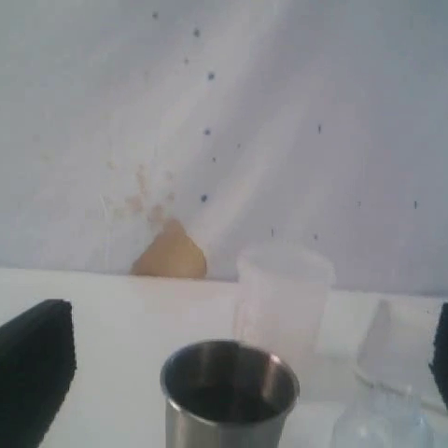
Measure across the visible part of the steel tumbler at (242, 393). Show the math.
Actual size ≈ 8.4 cm
Endpoints: (163, 393), (299, 393)
Apparent size = 299 - 163 = 136 px
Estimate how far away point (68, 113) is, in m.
0.589
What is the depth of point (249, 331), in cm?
46.0
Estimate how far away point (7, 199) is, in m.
0.612
